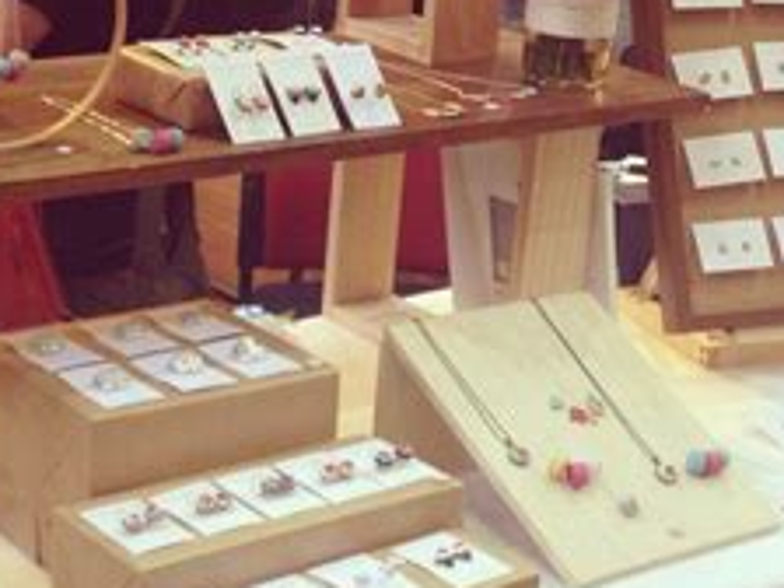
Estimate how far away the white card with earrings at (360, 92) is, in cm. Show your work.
Edge pixels: (340, 42), (377, 130)
Real span: about 8.4 cm
Span in pixels = sqrt((377 - 340)^2 + (130 - 42)^2) = 95 px
Focal length: about 1950 px
Depth = focal length * real span / span in pixels = 1950 * 8.4 / 95 = 172.4 cm
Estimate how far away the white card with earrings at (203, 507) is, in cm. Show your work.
Edge pixels: (155, 500), (264, 520)
Real span: about 8.4 cm
Span in pixels = sqrt((264 - 155)^2 + (520 - 500)^2) = 111 px
Depth = focal length * real span / span in pixels = 1950 * 8.4 / 111 = 147.6 cm
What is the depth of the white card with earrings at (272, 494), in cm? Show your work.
Edge pixels: (221, 481), (323, 504)
Real span: about 8.1 cm
Span in pixels = sqrt((323 - 221)^2 + (504 - 481)^2) = 105 px
Depth = focal length * real span / span in pixels = 1950 * 8.1 / 105 = 150.4 cm
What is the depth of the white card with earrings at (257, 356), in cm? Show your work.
Edge pixels: (199, 345), (301, 365)
Real span: about 8.8 cm
Span in pixels = sqrt((301 - 199)^2 + (365 - 345)^2) = 104 px
Depth = focal length * real span / span in pixels = 1950 * 8.8 / 104 = 165.0 cm
